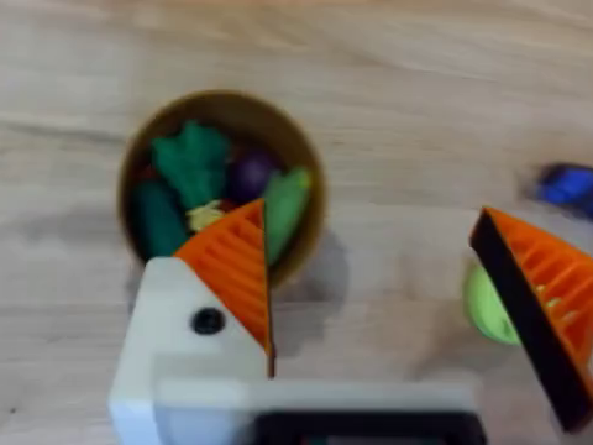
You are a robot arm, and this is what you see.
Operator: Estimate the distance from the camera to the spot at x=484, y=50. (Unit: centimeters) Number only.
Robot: 53.5
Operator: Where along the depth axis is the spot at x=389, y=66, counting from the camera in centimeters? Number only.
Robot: 48.5
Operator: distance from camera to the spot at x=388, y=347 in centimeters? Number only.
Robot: 42.4
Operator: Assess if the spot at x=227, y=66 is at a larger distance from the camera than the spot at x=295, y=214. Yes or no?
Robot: yes
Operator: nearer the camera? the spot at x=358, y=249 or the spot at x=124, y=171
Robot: spot at x=124, y=171
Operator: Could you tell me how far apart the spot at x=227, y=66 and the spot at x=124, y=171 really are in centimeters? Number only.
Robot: 18.0
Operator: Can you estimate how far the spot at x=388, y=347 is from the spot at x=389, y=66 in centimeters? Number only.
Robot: 28.8
